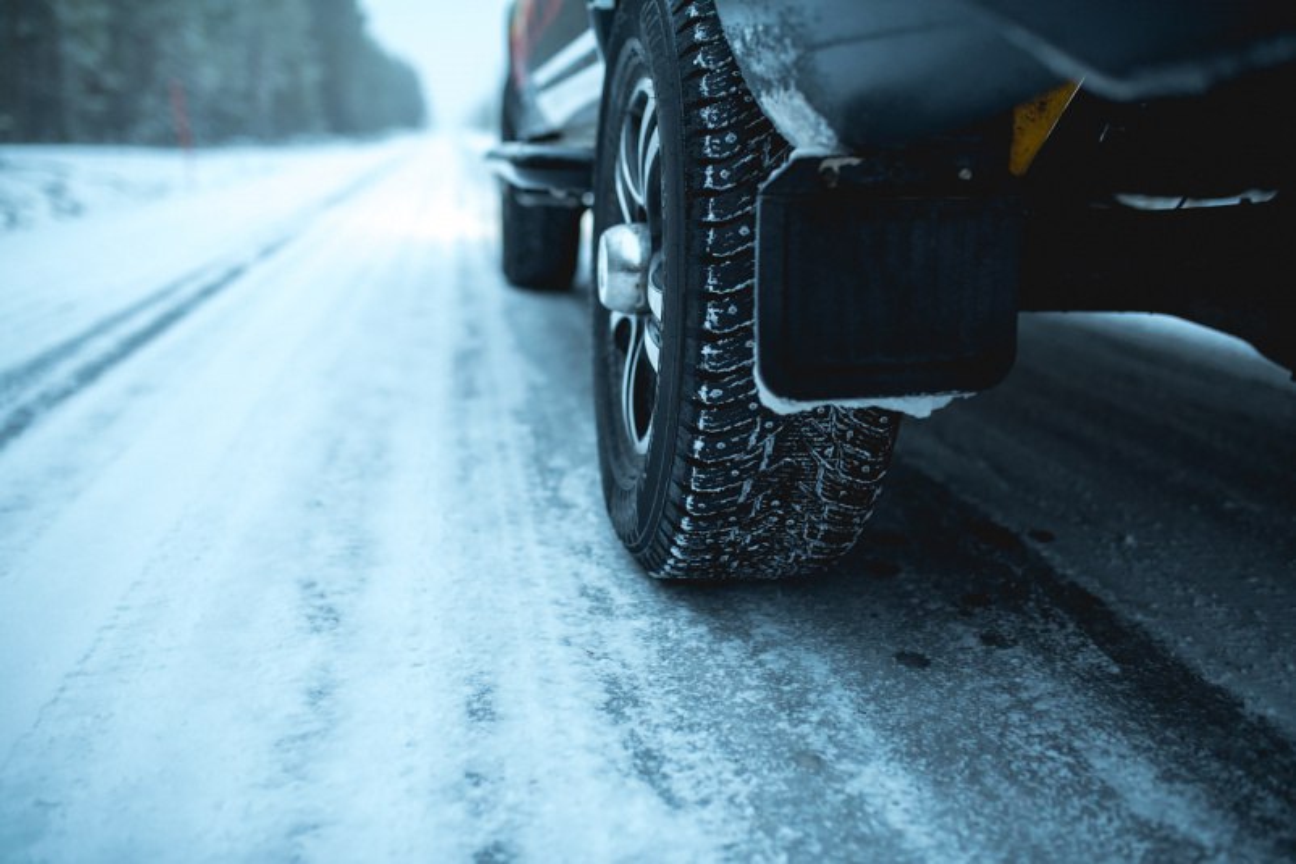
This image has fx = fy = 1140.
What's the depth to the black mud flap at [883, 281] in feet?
approximately 3 feet
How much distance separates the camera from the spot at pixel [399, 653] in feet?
approximately 4 feet
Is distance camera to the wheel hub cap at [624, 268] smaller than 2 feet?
nope
